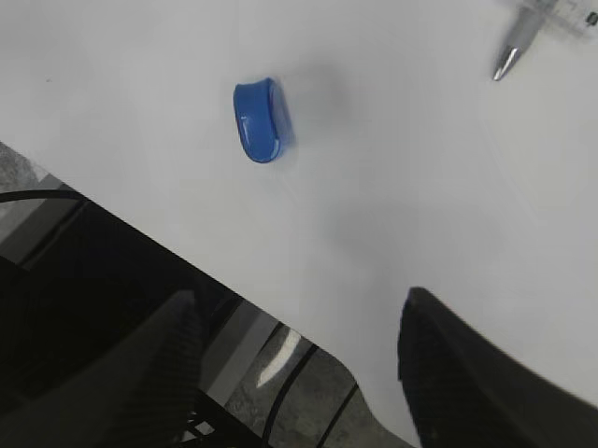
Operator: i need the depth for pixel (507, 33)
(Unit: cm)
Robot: Around 22.7 cm
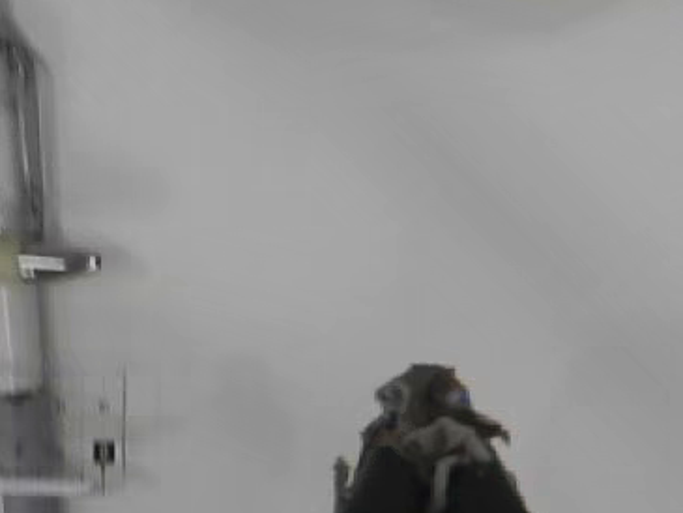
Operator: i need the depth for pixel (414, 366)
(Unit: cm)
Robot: Around 23.0 cm
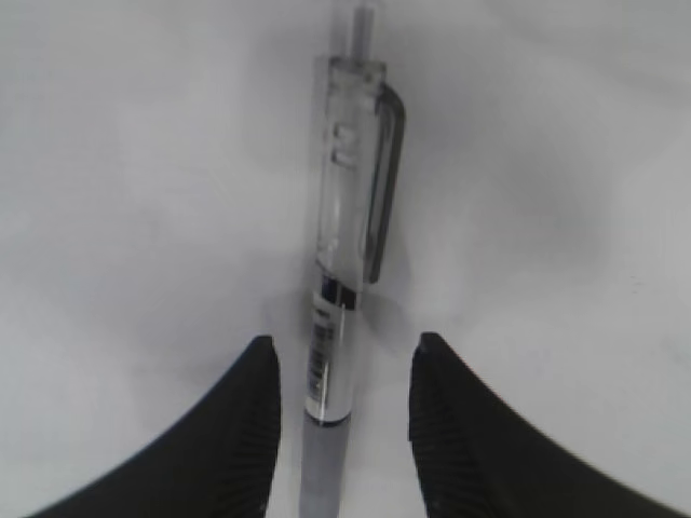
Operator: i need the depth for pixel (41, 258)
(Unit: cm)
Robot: Around 11.7 cm
